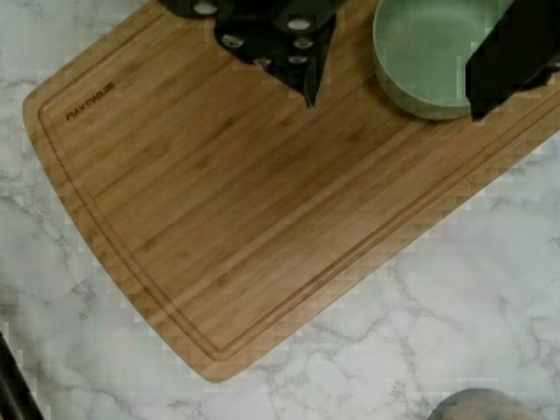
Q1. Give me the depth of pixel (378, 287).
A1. 435 millimetres

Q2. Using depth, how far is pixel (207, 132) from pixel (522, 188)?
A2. 261 millimetres

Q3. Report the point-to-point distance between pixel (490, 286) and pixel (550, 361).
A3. 72 millimetres

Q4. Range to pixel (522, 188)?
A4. 434 millimetres

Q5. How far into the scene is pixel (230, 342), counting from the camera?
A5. 427 millimetres

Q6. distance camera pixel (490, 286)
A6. 428 millimetres

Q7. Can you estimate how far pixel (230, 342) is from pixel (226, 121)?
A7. 179 millimetres

